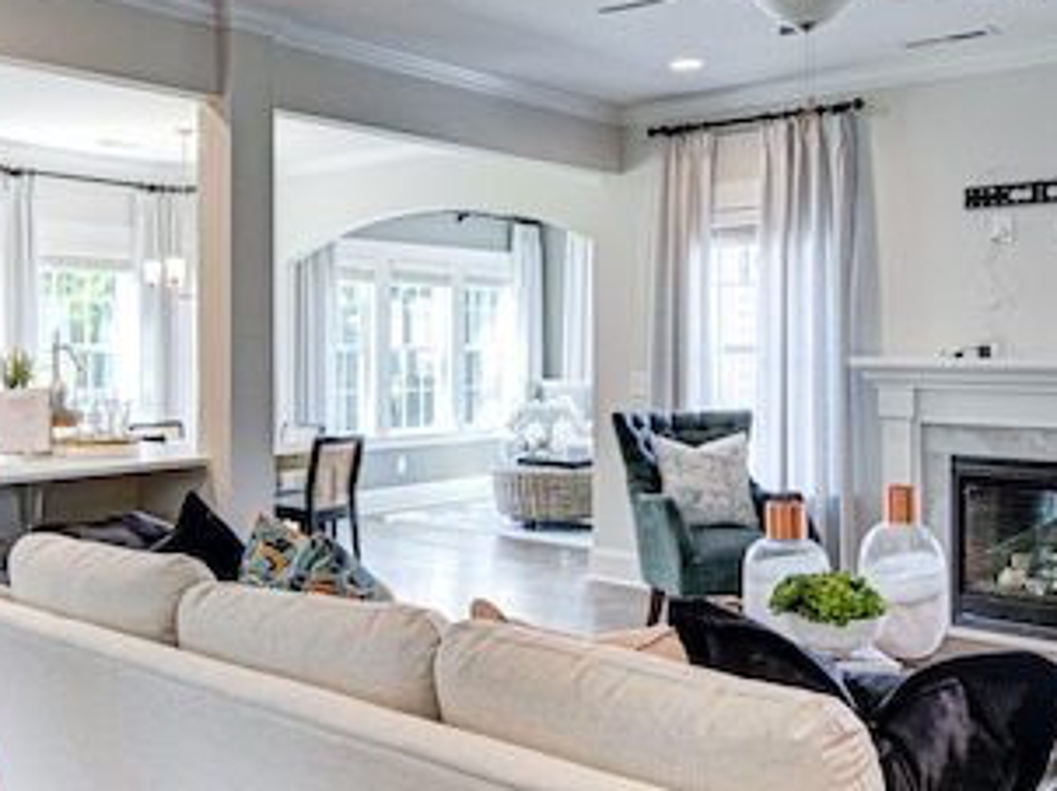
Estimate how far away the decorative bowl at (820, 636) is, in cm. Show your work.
Edge pixels: (771, 622), (882, 625)
True span: about 28.3 cm
Span in the image = sqrt((882 - 771)^2 + (625 - 622)^2) = 111 px
Focal length: about 1240 px
Depth = focal length * true span / span in the image = 1240 * 28.3 / 111 = 316.1 cm
